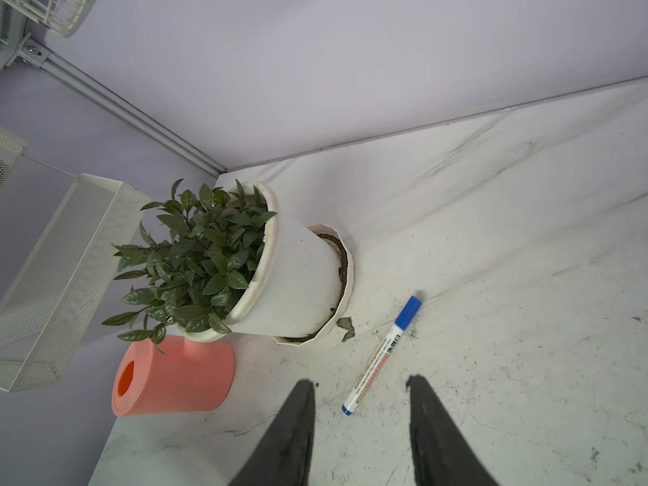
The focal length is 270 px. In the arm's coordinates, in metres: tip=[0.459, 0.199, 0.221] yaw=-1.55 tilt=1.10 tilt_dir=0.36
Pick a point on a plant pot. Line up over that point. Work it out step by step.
Plant pot: at (182, 380)
Where the gripper would land: (479, 399)
Offset right in the image ≈ -0.354 m
Offset up in the image ≈ 0.025 m
Image right, in the arm's axes = (cos(yaw), sin(yaw)) = (cos(-1.55), sin(-1.55)) = (0.021, -1.000)
Image up, in the arm's axes = (-sin(yaw), cos(yaw)) = (1.000, 0.021)
Move = offset right * image right + offset up * image up = -0.354 * (0.021, -1.000) + 0.025 * (1.000, 0.021) = (0.018, 0.355) m
New position = tip + move = (0.459, 0.199) + (0.018, 0.355) = (0.477, 0.554) m
Distance to move = sqrt(0.018^2 + 0.355^2) = 0.355 m
Already lined up (within 0.02 m)? 0.355 >= 0.02, so no
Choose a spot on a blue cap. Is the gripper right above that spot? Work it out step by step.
Blue cap: at (412, 306)
Where the gripper would land: (479, 399)
Offset right in the image ≈ -0.047 m
Offset up in the image ≈ 0.082 m
Image right, in the arm's axes = (cos(yaw), sin(yaw)) = (cos(-1.55), sin(-1.55)) = (0.021, -1.000)
Image up, in the arm's axes = (-sin(yaw), cos(yaw)) = (1.000, 0.021)
Move = offset right * image right + offset up * image up = -0.047 * (0.021, -1.000) + 0.082 * (1.000, 0.021) = (0.081, 0.049) m
New position = tip + move = (0.459, 0.199) + (0.081, 0.049) = (0.540, 0.248) m
Distance to move = sqrt(0.081^2 + 0.049^2) = 0.095 m
Lined up (within 0.02 m)? 0.095 >= 0.02, so no
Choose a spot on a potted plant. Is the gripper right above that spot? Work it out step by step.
Potted plant: at (242, 272)
Where the gripper would land: (479, 399)
Offset right in the image ≈ -0.162 m
Offset up in the image ≈ 0.098 m
Image right, in the arm's axes = (cos(yaw), sin(yaw)) = (cos(-1.55), sin(-1.55)) = (0.021, -1.000)
Image up, in the arm's axes = (-sin(yaw), cos(yaw)) = (1.000, 0.021)
Move = offset right * image right + offset up * image up = -0.162 * (0.021, -1.000) + 0.098 * (1.000, 0.021) = (0.095, 0.164) m
New position = tip + move = (0.459, 0.199) + (0.095, 0.164) = (0.554, 0.363) m
Distance to move = sqrt(0.095^2 + 0.164^2) = 0.190 m
Lined up (within 0.02 m)? 0.190 >= 0.02, so no
